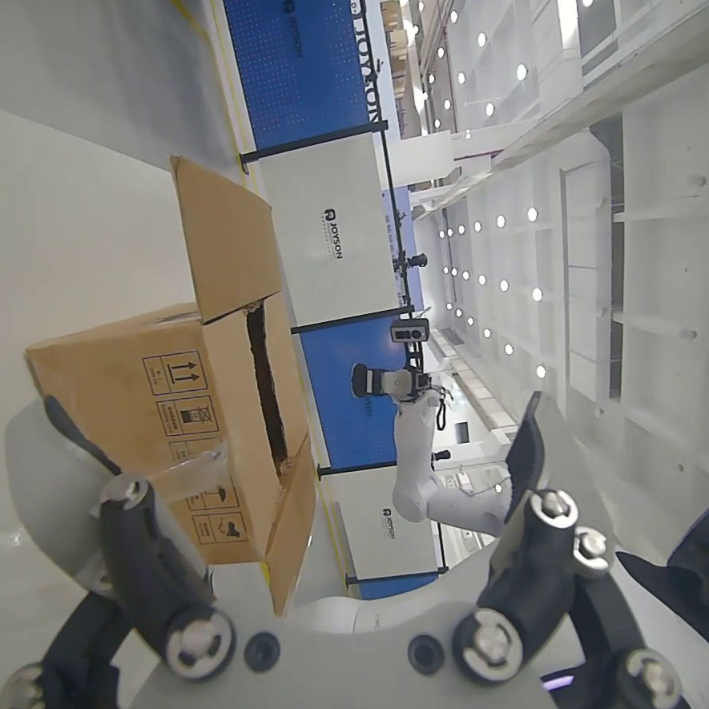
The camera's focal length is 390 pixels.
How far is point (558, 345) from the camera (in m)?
5.917
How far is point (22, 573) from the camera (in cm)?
27.9
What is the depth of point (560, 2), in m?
4.053
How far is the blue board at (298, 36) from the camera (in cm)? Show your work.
Real span ≈ 88.0 cm
Endpoints: (234, 51), (353, 25)
Span in the image = √((353 - 234)² + (51 - 25)²) = 122 px
Depth = focal length · real span / span in the image = 390 · 88.0 / 122 = 281.3 cm
